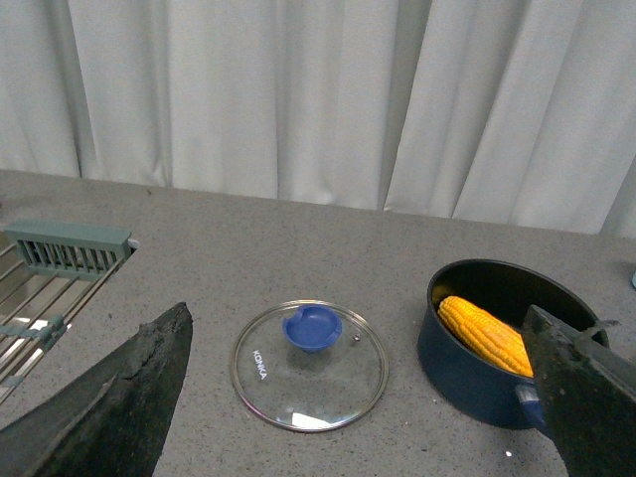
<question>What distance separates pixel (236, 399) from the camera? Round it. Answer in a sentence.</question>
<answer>The camera is 39 cm from pixel (236, 399).</answer>
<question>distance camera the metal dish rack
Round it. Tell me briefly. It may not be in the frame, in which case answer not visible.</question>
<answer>Close to 62 cm.</answer>
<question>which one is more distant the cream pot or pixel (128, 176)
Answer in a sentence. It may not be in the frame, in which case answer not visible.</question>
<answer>not visible</answer>
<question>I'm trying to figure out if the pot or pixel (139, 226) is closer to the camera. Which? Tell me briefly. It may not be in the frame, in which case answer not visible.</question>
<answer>The pot, I think.</answer>
